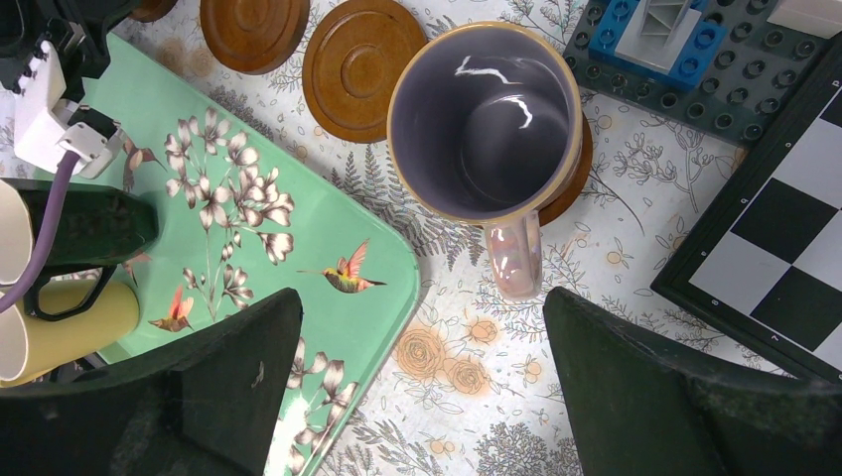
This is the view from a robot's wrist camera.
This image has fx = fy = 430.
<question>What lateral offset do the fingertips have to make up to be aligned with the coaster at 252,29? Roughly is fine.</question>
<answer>15 centimeters to the left or so.</answer>
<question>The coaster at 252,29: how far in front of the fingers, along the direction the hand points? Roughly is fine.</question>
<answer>I'd say 29 centimeters.</answer>
